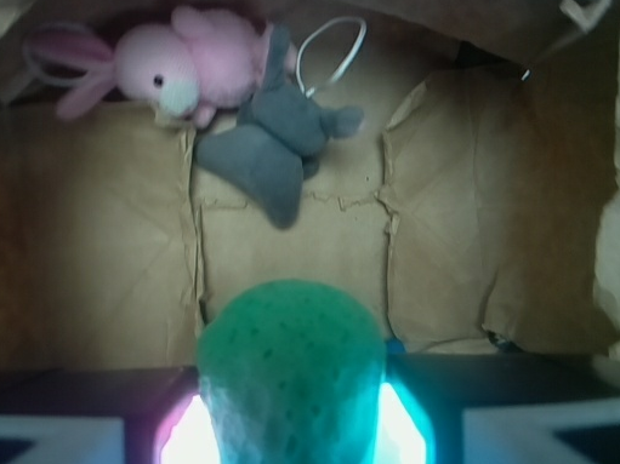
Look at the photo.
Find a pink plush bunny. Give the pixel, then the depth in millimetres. (168, 62), 162 mm
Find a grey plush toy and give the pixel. (263, 155)
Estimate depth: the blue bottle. blue bottle not found
